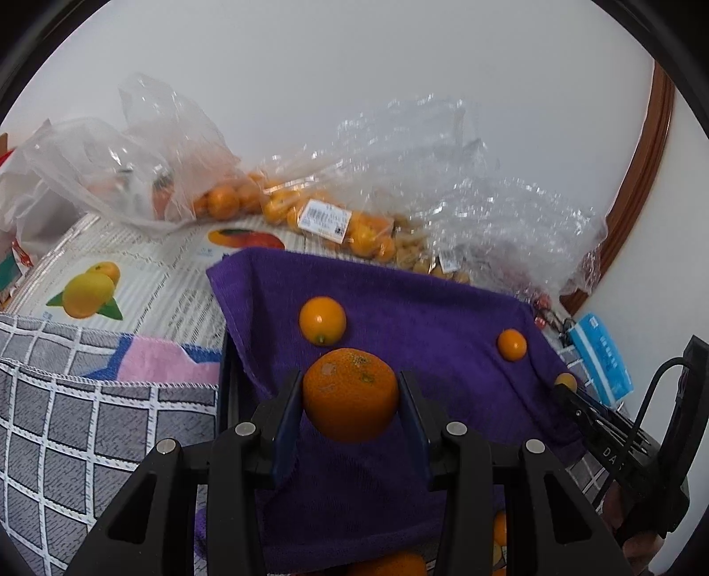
Q1. Report the depth value at the surface at <424, 369>. Give it in metres. Answer in JSON.
A1. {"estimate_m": 0.215}

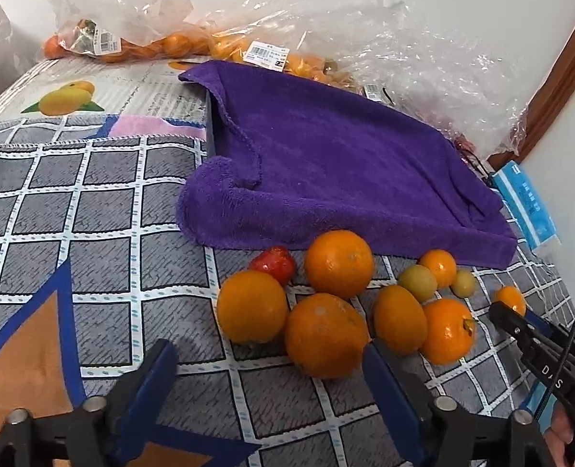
Q2. Report the depth value at the surface at <127, 416>. Give it in metres. Answer in JSON.
A2. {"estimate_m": 0.058}

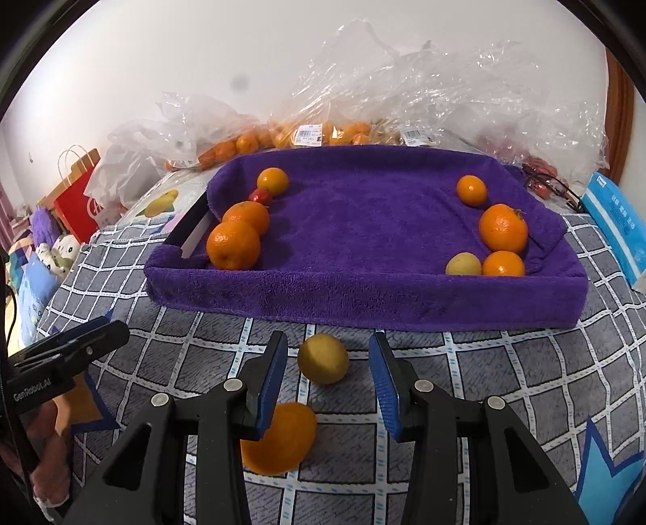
Q3. Report the depth value at the surface at <389, 159>. Give it in metres. Answer in JSON.
A3. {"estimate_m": 0.264}

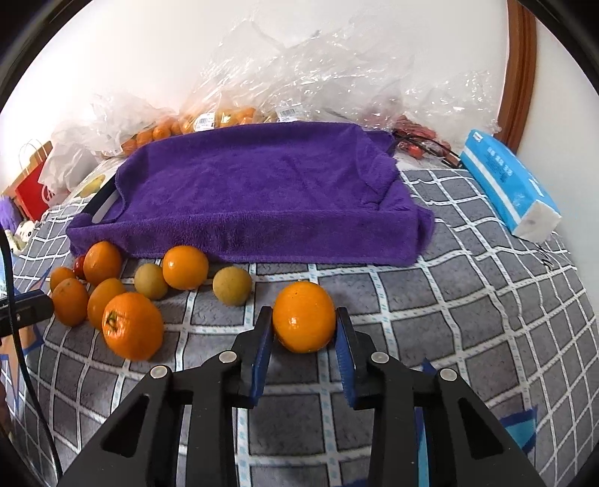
Q4. Report the depth value at the surface at <315, 250>. Give it in metres. Answer in JSON.
A4. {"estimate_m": 0.156}

